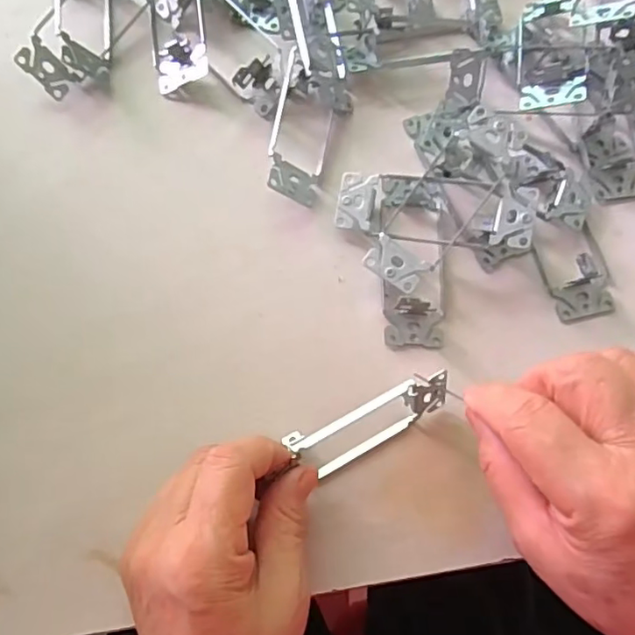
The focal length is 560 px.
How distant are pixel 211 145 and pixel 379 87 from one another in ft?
0.369

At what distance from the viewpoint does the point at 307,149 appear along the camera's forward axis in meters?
0.359

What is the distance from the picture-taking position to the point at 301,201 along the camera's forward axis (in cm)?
34.0

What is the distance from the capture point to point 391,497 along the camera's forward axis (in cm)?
30.0

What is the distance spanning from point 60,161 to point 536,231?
0.940 feet

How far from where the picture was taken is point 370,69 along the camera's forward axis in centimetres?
37.7

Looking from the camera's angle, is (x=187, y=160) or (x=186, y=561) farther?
(x=187, y=160)

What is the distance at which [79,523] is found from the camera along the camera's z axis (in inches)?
10.86

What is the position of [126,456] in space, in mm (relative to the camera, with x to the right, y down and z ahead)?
(-105, 76, 294)

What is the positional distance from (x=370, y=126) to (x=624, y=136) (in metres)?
0.156

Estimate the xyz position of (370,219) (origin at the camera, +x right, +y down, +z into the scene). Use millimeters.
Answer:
(29, -56, 341)

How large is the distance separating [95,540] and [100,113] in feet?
0.835

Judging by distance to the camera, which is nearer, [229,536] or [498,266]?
[229,536]

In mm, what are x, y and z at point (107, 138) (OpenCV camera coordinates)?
(-130, -108, 346)

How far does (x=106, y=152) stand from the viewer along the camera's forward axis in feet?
1.122

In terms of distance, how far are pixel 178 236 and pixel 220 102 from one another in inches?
3.61

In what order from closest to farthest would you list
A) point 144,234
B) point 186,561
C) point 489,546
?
1. point 186,561
2. point 489,546
3. point 144,234

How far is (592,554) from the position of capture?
0.219 metres

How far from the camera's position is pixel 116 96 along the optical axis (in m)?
0.357

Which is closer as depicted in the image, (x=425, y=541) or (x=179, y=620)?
(x=179, y=620)

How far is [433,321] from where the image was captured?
12.99 inches

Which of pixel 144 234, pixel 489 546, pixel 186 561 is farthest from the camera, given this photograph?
pixel 144 234

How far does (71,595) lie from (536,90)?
1.239ft
